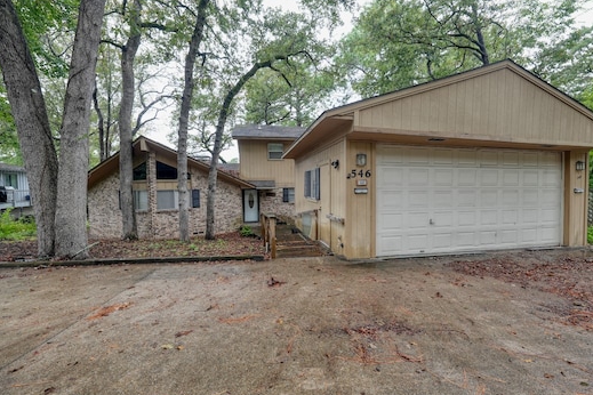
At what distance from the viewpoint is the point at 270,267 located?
533cm

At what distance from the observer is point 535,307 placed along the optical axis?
346cm

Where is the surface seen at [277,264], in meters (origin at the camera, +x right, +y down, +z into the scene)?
(-0.38, 1.37, 5.57)

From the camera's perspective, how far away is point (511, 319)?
3144 millimetres

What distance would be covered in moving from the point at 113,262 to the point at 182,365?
14.0 feet

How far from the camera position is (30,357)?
246 cm

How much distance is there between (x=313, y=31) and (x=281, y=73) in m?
1.79

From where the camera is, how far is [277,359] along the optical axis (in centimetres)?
239

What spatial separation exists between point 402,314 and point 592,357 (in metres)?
1.64

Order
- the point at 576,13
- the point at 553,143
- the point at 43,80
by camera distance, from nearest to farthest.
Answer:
the point at 553,143 < the point at 576,13 < the point at 43,80

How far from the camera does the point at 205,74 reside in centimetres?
944

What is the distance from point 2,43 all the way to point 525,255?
472 inches

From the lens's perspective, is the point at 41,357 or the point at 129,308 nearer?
the point at 41,357

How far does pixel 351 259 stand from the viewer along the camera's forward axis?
572 cm

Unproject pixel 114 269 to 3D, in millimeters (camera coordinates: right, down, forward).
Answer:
(-3399, 1362, 5196)

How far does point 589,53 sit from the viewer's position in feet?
46.0

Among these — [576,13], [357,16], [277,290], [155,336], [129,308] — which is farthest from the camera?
[576,13]

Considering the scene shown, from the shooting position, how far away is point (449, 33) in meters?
11.1

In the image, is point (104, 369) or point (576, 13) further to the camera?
point (576, 13)

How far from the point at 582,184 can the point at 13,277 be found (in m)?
12.7

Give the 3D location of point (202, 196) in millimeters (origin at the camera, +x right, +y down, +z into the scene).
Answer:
(-4440, -29, 13045)

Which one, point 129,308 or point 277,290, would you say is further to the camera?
point 277,290

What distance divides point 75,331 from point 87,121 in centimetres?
486
